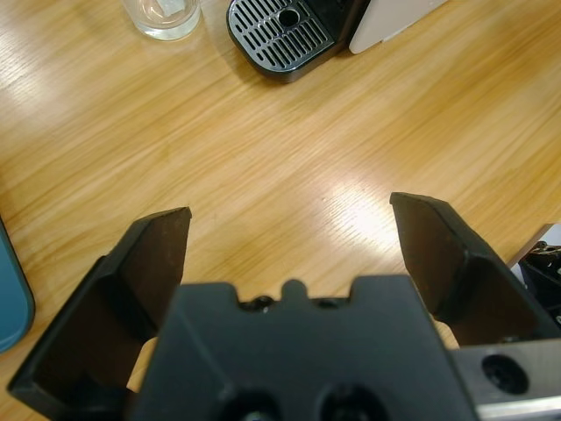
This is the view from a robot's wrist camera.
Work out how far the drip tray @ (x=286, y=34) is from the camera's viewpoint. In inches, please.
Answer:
Maybe 9.1 in.
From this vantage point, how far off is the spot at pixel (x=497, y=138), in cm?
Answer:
Estimated at 28.4 cm.
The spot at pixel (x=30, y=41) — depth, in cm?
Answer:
22.3 cm, roughly.
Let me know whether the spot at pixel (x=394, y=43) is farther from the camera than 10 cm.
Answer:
Yep.
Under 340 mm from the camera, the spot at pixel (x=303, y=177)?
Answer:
Yep.
